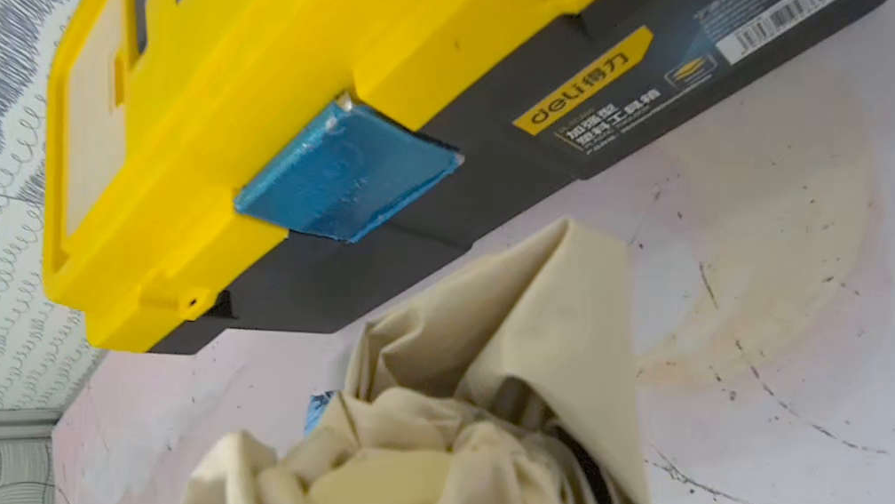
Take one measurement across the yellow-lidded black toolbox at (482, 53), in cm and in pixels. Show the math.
Physical span ~ 34.3 cm
Opposite edges: (57, 53), (795, 53)
Apparent span = 795 - 57 = 738 px
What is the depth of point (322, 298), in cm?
33.1
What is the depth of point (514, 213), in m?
0.310
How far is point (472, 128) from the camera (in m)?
0.201
